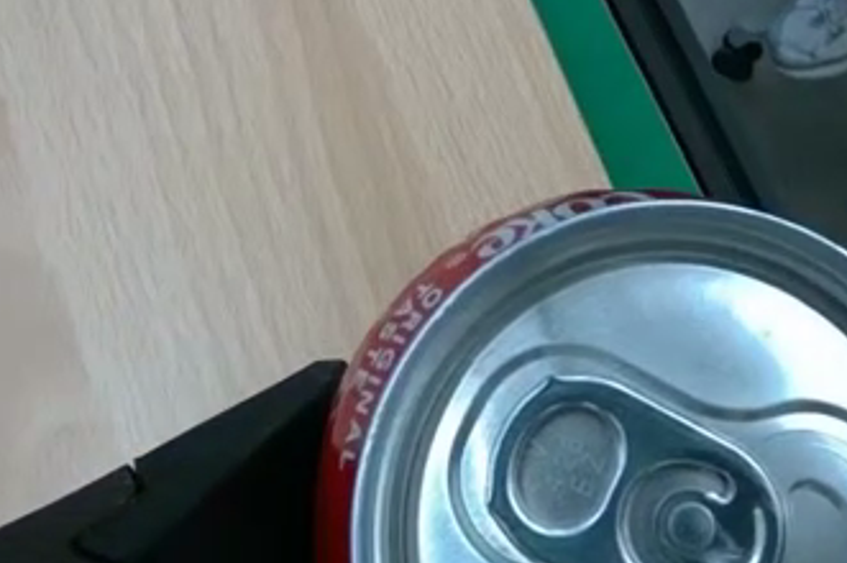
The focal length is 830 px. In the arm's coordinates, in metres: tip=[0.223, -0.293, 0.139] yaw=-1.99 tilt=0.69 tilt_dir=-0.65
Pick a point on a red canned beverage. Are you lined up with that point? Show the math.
Red canned beverage: pixel (669, 464)
Spot straight below the gripper: (611, 402)
Gap right in the image ≈ -0.002 m
Gap up in the image ≈ -0.010 m
Image right, in the arm's axes = (cos(yaw), sin(yaw)) = (cos(-1.99), sin(-1.99)) = (-0.407, -0.913)
Image up, in the arm's axes = (-sin(yaw), cos(yaw)) = (0.913, -0.407)
Move = gap right × image right + gap up × image up = -0.002 × (-0.407, -0.913) + (-0.010) × (0.913, -0.407) = (-0.008, 0.006) m
Target = tip + move = (0.223, -0.293) + (-0.008, 0.006) = (0.215, -0.287) m
Distance to move = √((-0.008)² + 0.006²) = 0.010 m
Lined up (within 0.02 m)? 0.010 < 0.02, so yes
